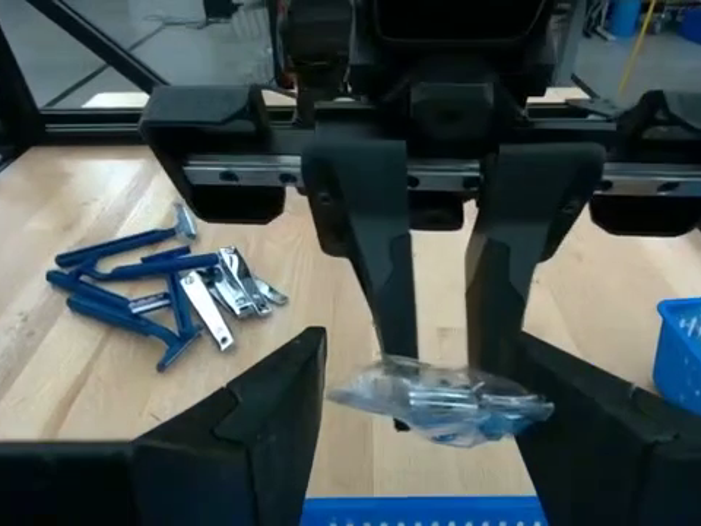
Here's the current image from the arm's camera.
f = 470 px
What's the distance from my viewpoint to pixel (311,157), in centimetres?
It's about 13.3 cm away.
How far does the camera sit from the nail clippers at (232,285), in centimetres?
Roughly 36.7 cm from the viewpoint.
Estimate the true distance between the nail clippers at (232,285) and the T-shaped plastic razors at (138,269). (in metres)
Around 0.083 m, point to point.
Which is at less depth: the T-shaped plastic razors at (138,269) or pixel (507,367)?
Pixel (507,367) is in front.
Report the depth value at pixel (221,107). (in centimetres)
Looks like 14.5 cm.
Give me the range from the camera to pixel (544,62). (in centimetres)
I'd estimate 13.8 cm.
